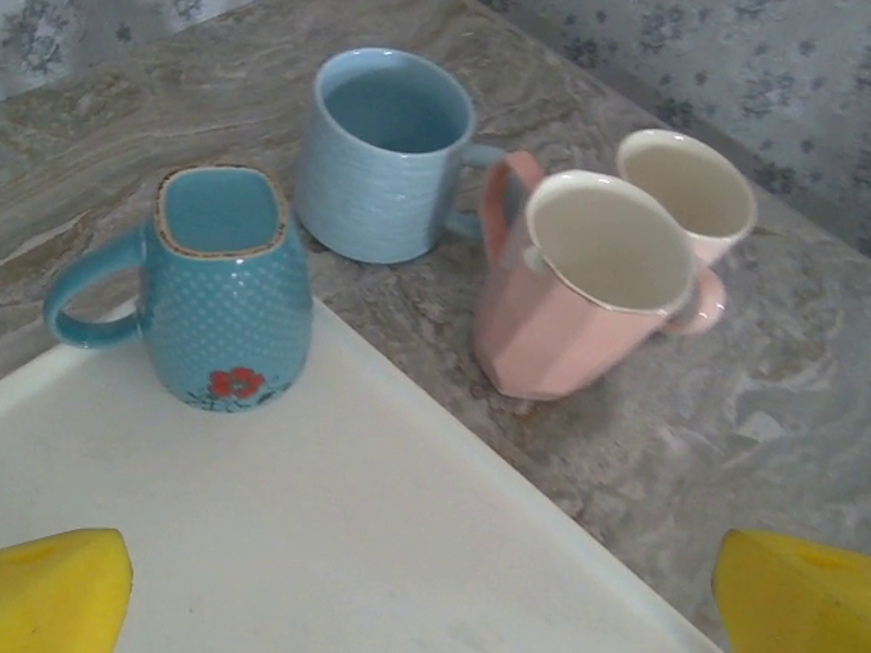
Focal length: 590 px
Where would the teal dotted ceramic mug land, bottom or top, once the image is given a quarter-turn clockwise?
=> top
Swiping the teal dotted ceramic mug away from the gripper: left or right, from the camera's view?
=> left
